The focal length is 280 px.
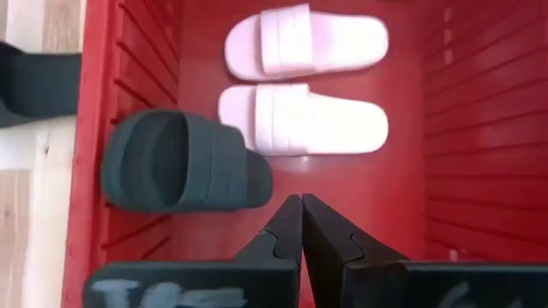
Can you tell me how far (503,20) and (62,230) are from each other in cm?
60.9

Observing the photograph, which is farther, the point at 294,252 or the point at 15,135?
the point at 15,135

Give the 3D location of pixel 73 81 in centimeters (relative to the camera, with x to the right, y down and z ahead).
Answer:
(-26.7, -9.7, 36.6)

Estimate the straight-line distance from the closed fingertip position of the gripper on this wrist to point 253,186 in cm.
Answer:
26.1

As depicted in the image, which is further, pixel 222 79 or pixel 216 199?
pixel 222 79

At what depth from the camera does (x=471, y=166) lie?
1.180ft

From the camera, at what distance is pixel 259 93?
1.238 feet

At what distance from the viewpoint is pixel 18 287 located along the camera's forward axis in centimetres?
35.5

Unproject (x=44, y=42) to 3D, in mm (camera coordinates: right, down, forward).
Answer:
(-325, -159, 389)

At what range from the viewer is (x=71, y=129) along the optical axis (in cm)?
38.4

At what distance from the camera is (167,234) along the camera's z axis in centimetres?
36.0

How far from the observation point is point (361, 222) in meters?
0.427

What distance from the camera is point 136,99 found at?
0.255 meters

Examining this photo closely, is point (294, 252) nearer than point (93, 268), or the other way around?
point (294, 252)

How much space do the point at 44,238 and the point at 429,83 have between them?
1.969ft

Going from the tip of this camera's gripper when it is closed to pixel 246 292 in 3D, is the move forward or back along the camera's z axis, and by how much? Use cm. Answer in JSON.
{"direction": "back", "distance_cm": 7.2}

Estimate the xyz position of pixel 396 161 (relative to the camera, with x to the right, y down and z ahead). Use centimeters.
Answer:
(19.2, 1.0, 44.2)

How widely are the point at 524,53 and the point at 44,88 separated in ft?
1.869

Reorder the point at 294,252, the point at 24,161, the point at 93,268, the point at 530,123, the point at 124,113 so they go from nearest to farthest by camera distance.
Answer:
the point at 294,252 < the point at 93,268 < the point at 124,113 < the point at 530,123 < the point at 24,161

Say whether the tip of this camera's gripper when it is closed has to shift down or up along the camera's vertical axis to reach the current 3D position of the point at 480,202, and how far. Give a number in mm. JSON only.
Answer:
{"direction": "down", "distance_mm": 41}

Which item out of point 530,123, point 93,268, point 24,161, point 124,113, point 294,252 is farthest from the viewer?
point 24,161

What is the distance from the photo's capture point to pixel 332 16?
0.419 meters

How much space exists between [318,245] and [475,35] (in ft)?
1.355

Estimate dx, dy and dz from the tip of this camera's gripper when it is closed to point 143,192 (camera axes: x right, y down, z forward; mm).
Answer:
(-114, 10, 109)

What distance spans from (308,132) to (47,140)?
35.5 centimetres

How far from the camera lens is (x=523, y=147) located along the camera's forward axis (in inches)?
11.65

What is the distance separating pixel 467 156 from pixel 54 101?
21.52 inches
